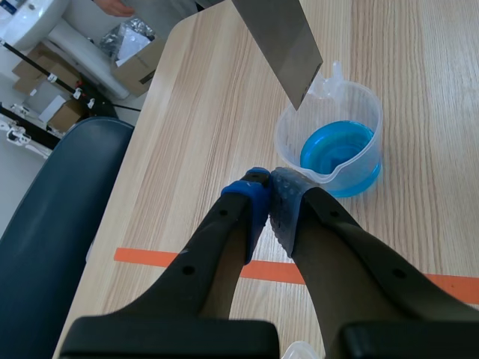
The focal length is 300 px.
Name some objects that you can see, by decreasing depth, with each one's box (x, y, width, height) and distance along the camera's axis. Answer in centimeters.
1. clear plastic bag: [99, 18, 56, 43], 212.1 cm
2. cardboard box: [112, 38, 53, 58], 207.9 cm
3. cardboard box: [12, 43, 68, 52], 205.1 cm
4. cardboard box: [48, 99, 40, 33], 194.8 cm
5. white sink: [0, 0, 70, 51], 170.7 cm
6. dark blue chair: [0, 117, 133, 242], 50.6 cm
7. blue liquid: [300, 121, 81, 76], 31.3 cm
8. clear plastic measuring cup: [275, 62, 107, 135], 31.3 cm
9. orange tape strip: [114, 248, 365, 56], 22.9 cm
10. gray metal blade: [233, 0, 90, 110], 16.0 cm

